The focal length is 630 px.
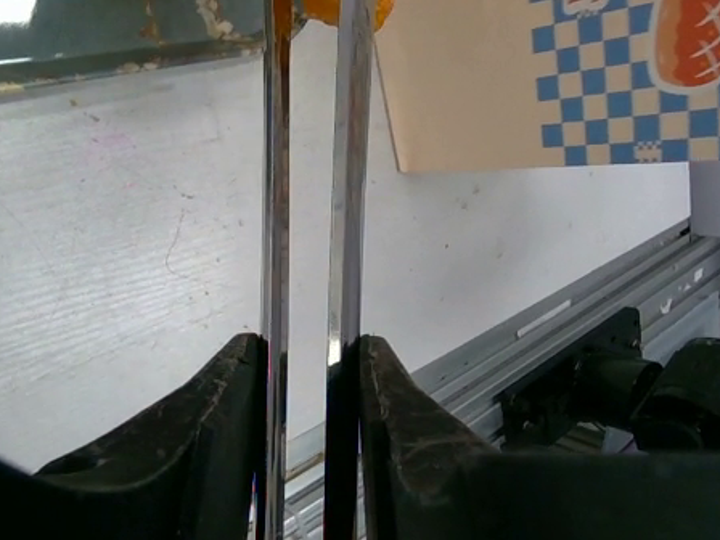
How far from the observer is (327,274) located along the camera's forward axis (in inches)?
14.88

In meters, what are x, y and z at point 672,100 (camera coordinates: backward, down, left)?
(-0.279, -0.074, -0.136)

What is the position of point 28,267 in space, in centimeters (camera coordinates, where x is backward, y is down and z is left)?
(-27.2, -0.1, 14.7)

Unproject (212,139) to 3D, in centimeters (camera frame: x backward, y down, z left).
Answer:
(-32.3, -6.7, 7.6)

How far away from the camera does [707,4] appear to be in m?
0.257

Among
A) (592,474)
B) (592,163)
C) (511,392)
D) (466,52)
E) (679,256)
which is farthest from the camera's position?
(679,256)

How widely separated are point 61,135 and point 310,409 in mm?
207

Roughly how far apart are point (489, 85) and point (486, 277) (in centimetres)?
17.2

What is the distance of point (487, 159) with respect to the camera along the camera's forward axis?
35.6cm

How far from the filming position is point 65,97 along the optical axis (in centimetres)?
27.5

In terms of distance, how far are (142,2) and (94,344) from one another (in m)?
0.161

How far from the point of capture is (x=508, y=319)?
498 mm

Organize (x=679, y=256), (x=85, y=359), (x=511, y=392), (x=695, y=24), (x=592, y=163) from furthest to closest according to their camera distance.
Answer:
1. (x=679, y=256)
2. (x=511, y=392)
3. (x=592, y=163)
4. (x=85, y=359)
5. (x=695, y=24)

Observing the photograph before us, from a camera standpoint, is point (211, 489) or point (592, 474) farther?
point (211, 489)

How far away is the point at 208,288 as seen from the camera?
33.0cm

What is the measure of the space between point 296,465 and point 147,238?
169mm

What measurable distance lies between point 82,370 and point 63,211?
7.5cm

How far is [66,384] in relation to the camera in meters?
0.287

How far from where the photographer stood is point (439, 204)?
0.434m

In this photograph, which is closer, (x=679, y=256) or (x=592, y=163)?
(x=592, y=163)

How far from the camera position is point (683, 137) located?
280mm

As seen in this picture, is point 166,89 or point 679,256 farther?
point 679,256

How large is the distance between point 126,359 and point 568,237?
0.377 metres
